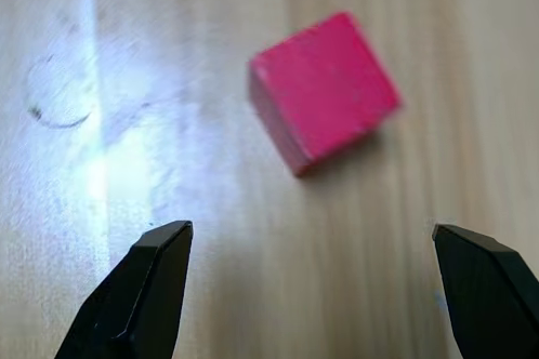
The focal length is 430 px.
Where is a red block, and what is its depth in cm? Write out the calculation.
Position in the image: (323, 92)
Opposite edges: (264, 123), (375, 58)
Apparent span = √((375 − 264)² + (123 − 58)²) = 129 px
Actual span ≈ 4.8 cm
Depth = focal length × actual span / apparent span = 430 × 4.8 / 129 = 16.0 cm
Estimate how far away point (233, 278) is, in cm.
17.5
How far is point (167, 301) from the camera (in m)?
0.10
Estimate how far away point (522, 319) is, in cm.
8.4
